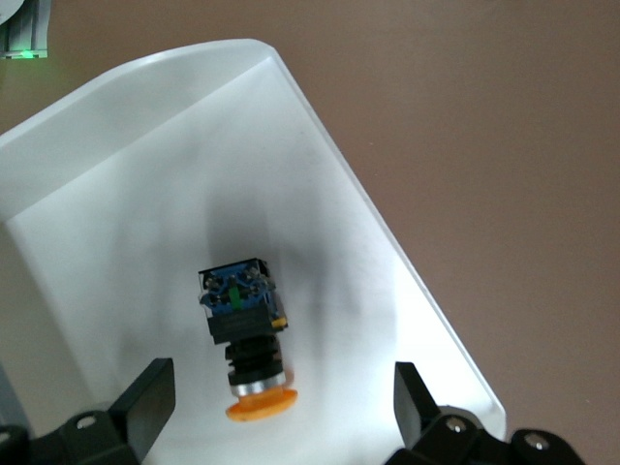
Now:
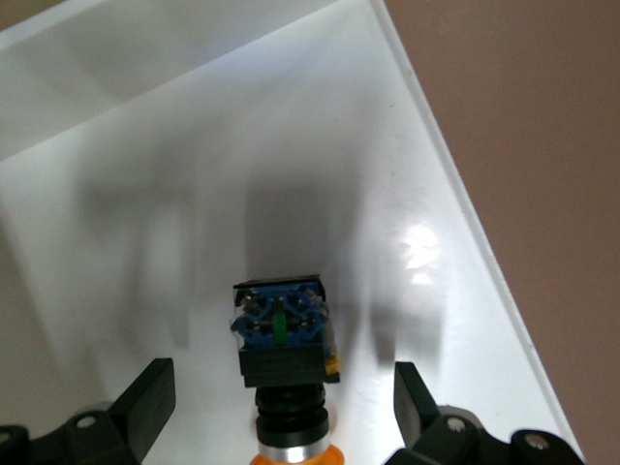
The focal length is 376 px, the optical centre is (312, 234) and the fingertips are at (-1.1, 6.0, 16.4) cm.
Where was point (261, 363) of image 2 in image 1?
[224, 324]
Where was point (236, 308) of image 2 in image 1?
[203, 288]
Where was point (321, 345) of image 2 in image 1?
[265, 306]
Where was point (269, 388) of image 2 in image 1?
[232, 342]
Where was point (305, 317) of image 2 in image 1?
[252, 287]
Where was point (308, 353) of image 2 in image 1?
[257, 312]
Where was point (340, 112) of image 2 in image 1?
[265, 142]
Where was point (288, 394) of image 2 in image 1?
[247, 345]
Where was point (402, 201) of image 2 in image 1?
[319, 199]
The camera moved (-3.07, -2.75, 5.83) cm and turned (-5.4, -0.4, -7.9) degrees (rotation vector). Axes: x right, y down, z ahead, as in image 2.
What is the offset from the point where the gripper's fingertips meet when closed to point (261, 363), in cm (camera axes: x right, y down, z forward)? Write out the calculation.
In image 1: (224, 324)
Lens distortion: small
With the camera's turn undone = (224, 324) rotated by (5.4, 0.4, 7.9) degrees = (219, 275)
Disparity in y = 275 - 363 = -88 px
Pixels from centre = 275 - 234 = 41 px
Depth = (focal length * move down - pixels from centre * move ahead) / disparity = (376 * (-2.75) - 41 * 5.83) / (-88) = (-1034 - 239.03) / (-88) = -1273.03 / (-88) = 14.5 cm
Right of the camera = (x - centre x) * depth / focal length = (261 - 312) * 14.5 / 376 = -2.0 cm
Down from the camera = (y - centre y) * depth / focal length = (363 - 234) * 14.5 / 376 = 5.0 cm
From the fingertips = (right, down, depth) - fingertips = (-2.0, 5.0, 14.5) - (-1.1, 6.0, 16.4) = (-0.9, -1.0, -1.9) cm
Would the fingertips close on that exact spot? maybe
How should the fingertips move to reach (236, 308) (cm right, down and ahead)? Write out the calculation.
In image 1: (203, 288)
Lens distortion: small
With the camera's turn undone = (203, 288) rotated by (5.4, 0.4, 7.9) degrees = (203, 237)
Disparity in y = 237 - 308 = -71 px
Pixels from centre = 237 - 234 = 3 px
Depth = (focal length * move down - pixels from centre * move ahead) / disparity = (376 * (-2.75) - 3 * 5.83) / (-71) = (-1034 - 17.49) / (-71) = -1051.49 / (-71) = 14.8 cm
Right of the camera = (x - centre x) * depth / focal length = (236 - 312) * 14.8 / 376 = -3.0 cm
Down from the camera = (y - centre y) * depth / focal length = (308 - 234) * 14.8 / 376 = 2.9 cm
From the fingertips = (right, down, depth) - fingertips = (-3.0, 2.9, 14.8) - (-1.1, 6.0, 16.4) = (-1.9, -3.1, -1.6) cm
Would the fingertips close on that exact spot? no
